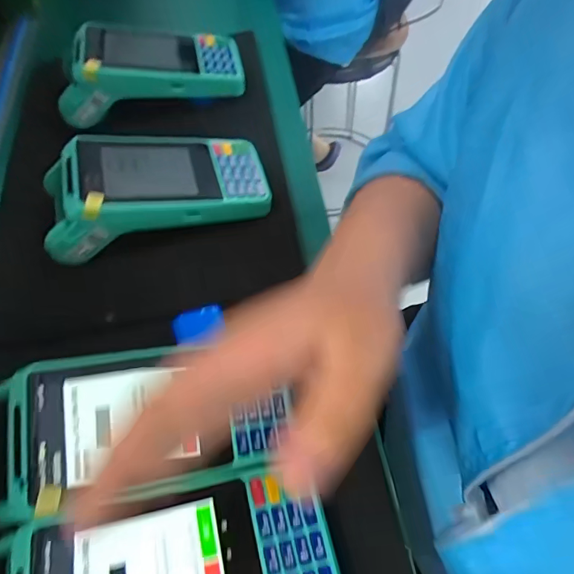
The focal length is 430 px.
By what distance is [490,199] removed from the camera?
0.207 m

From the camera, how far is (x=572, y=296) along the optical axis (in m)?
0.172

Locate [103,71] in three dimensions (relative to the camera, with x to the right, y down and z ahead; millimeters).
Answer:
(-161, -189, 379)

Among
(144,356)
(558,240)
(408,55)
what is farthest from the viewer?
(408,55)

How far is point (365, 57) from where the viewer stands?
972 mm

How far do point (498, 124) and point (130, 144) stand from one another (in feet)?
0.868

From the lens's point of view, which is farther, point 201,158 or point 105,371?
point 201,158

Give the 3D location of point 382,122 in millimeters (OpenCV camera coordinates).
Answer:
(332, -575, 1511)

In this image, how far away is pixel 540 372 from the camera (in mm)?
178

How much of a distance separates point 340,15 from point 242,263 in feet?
2.268

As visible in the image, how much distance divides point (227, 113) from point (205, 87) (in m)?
0.032

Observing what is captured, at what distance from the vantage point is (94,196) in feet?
0.975

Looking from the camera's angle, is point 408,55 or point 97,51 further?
point 408,55

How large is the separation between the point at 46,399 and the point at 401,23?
1024 millimetres

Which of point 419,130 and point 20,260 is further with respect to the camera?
point 20,260

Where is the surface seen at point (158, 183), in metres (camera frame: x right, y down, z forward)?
(-0.097, -0.078, 0.325)

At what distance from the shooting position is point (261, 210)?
34.9cm

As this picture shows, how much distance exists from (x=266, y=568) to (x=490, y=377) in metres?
0.143

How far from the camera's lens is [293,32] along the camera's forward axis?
85.8cm

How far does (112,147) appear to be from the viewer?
0.331m

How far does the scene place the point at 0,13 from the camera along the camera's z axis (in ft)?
1.818

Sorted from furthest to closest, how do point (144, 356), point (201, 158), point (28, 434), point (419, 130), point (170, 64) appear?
point (170, 64) → point (201, 158) → point (419, 130) → point (144, 356) → point (28, 434)

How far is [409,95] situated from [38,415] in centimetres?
117.0
